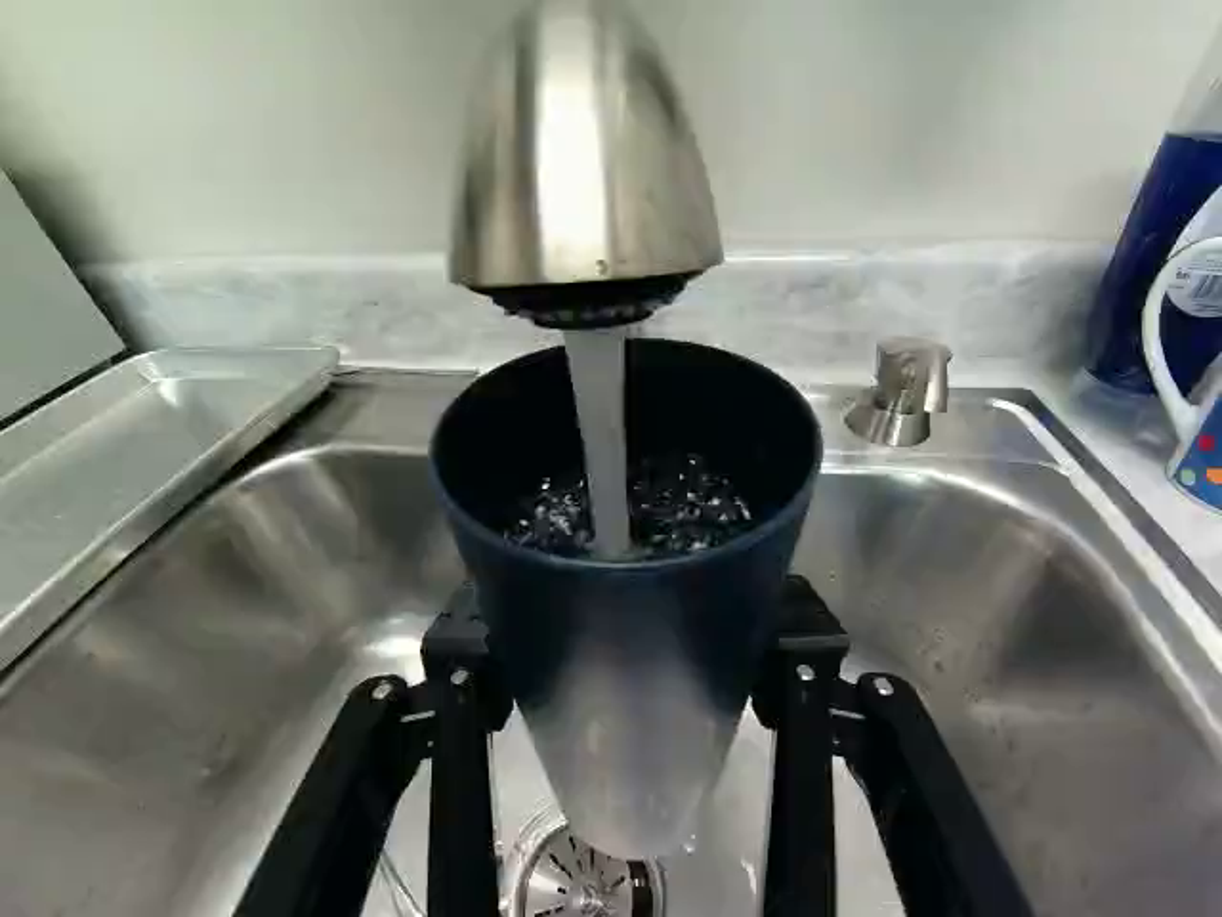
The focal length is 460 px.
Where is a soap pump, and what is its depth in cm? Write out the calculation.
Pixel: (904, 392)
Edge pixels: (881, 443), (927, 342)
Size in the image = √((927 − 881)² + (443 − 342)²) = 111 px
True size ≈ 6.8 cm
Distance = focal length × true size ÷ size in the image = 460 × 6.8 ÷ 111 = 28.2 cm
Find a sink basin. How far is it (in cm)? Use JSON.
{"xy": [172, 669], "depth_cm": 27.7}
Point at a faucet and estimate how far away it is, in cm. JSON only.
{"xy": [587, 163], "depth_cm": 7.1}
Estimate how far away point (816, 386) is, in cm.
36.5
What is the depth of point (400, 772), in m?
0.115
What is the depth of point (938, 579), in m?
0.308
